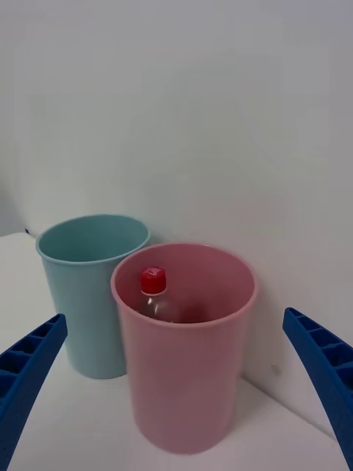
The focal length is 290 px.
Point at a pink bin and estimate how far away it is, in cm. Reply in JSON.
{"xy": [187, 386], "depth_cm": 30.3}
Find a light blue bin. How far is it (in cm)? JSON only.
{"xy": [79, 263], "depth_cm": 35.8}
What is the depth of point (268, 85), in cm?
28.9
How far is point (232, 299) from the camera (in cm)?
37.7
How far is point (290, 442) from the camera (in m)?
0.372
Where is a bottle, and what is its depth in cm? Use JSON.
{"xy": [154, 283], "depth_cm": 36.3}
